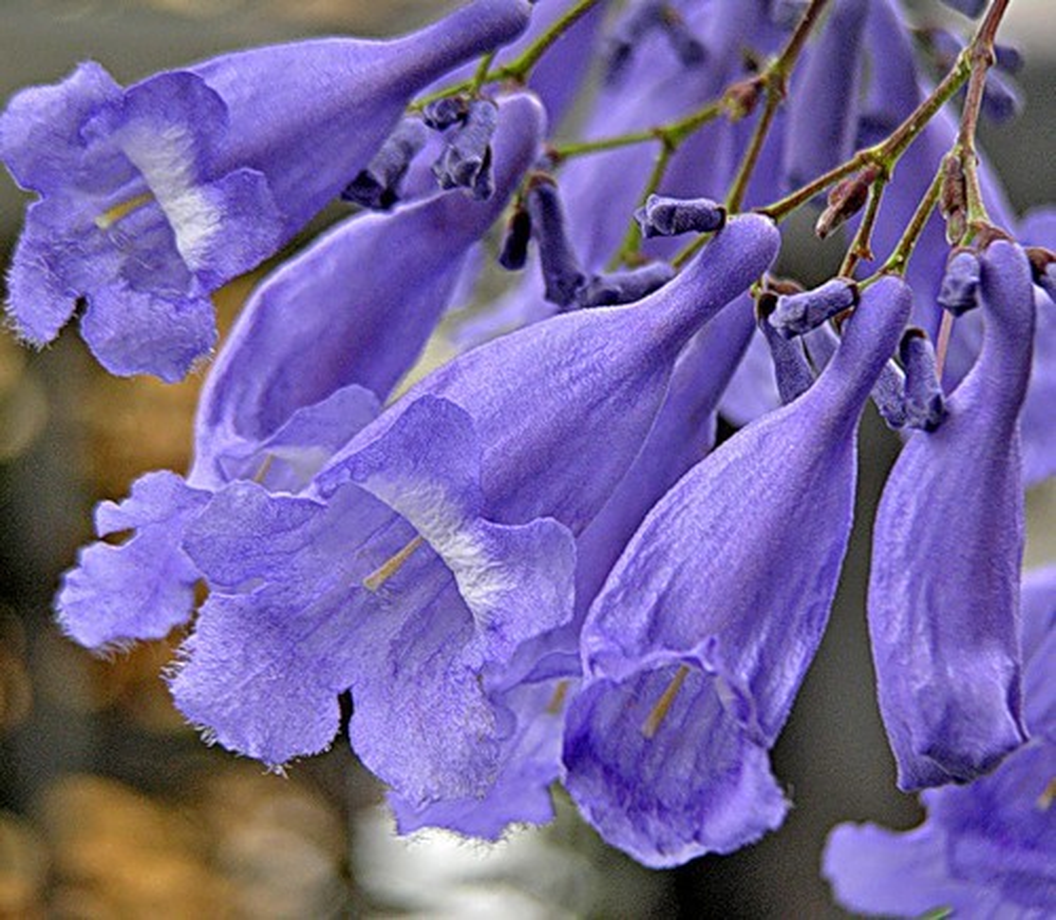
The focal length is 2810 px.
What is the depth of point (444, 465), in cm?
17.1
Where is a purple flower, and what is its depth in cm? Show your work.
Position in the image: (436, 543)
Edge pixels: (233, 745), (761, 218)
Size in the image = sqrt((761 - 233)^2 + (745 - 218)^2) = 746 px
Actual size: about 4.7 cm
Depth = focal length * actual size / size in the image = 2810 * 4.7 / 746 = 17.7 cm
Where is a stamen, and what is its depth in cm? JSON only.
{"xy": [664, 703], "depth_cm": 17.7}
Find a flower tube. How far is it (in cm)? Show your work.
Position in the image: (721, 621)
Edge pixels: (624, 849), (885, 279)
Size in the image = sqrt((885 - 624)^2 + (849 - 279)^2) = 627 px
Actual size: about 3.9 cm
Depth = focal length * actual size / size in the image = 2810 * 3.9 / 627 = 17.5 cm
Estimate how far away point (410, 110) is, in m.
0.203
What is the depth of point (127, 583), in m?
0.190
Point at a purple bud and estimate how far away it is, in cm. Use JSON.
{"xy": [554, 243], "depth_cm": 20.5}
